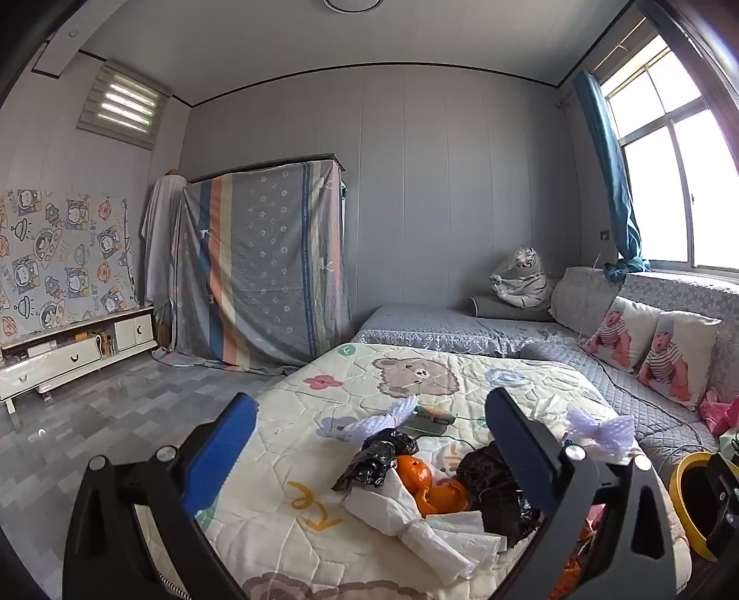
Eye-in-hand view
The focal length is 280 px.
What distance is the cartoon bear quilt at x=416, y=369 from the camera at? 0.68 m
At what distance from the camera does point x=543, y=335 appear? 1.51 m
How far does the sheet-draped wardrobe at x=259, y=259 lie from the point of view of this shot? 2.04 m
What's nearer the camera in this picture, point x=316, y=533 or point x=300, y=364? Point x=316, y=533
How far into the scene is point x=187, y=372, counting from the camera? 1.93 m
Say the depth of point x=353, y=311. 2.55 m
